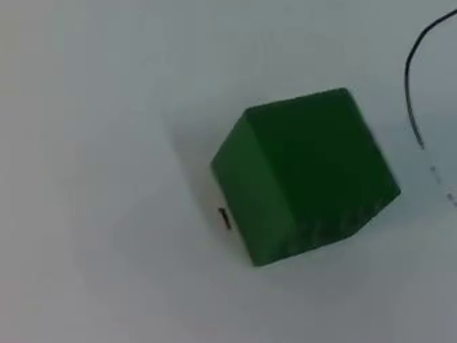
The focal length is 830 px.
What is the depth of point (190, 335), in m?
0.324
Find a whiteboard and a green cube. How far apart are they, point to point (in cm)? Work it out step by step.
Whiteboard: pixel (53, 104), depth ~ 35.5 cm
Green cube: pixel (302, 172), depth ~ 31.9 cm
Difference across the image ~ 10.8 cm
Depth difference = 35.5 - 31.9 = 3.6 cm
Straight-line distance = sqrt(difference across the image**2 + depth difference**2) = sqrt(10.8**2 + 3.6**2) = 11.4 cm
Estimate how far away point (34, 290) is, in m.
0.312
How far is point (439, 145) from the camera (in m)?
0.420
